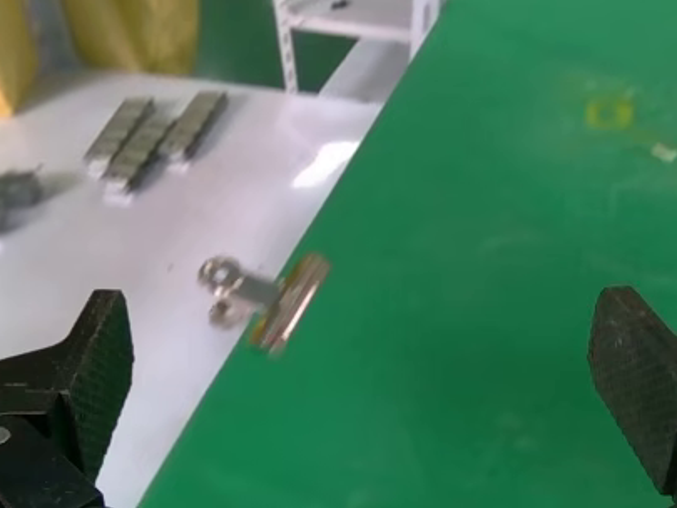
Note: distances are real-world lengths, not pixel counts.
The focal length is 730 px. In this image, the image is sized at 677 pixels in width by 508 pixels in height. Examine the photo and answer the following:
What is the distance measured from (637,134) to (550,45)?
137 mm

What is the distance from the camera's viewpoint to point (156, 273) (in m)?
0.603

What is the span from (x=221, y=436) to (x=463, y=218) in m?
0.204

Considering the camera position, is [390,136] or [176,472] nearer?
[176,472]

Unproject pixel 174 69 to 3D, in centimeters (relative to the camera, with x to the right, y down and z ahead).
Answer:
(-20.2, -22.7, 88.8)

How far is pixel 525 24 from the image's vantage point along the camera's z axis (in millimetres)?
637

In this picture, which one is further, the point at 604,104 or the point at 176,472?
the point at 604,104

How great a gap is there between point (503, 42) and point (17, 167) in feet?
1.603

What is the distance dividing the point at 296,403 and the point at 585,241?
19.9cm

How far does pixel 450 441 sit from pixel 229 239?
1.132 feet

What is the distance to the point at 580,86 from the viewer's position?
55.9 centimetres

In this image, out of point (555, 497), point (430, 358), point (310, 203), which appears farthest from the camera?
point (310, 203)

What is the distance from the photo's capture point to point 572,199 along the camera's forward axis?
1.509ft

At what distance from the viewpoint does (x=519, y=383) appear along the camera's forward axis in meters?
0.358

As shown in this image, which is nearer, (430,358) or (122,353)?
(122,353)

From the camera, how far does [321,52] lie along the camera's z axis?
220.4 cm

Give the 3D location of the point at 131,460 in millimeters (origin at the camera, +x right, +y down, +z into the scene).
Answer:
(-136, 136, 469)

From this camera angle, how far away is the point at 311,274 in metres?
0.420

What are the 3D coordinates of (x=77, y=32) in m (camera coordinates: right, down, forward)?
(-0.316, -0.269, 0.869)

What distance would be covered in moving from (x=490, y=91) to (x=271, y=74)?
1.796 m

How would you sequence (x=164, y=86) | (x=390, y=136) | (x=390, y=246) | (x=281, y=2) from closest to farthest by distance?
(x=390, y=246) < (x=390, y=136) < (x=164, y=86) < (x=281, y=2)

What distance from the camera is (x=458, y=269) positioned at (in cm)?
41.9

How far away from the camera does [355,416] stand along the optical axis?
34.7cm
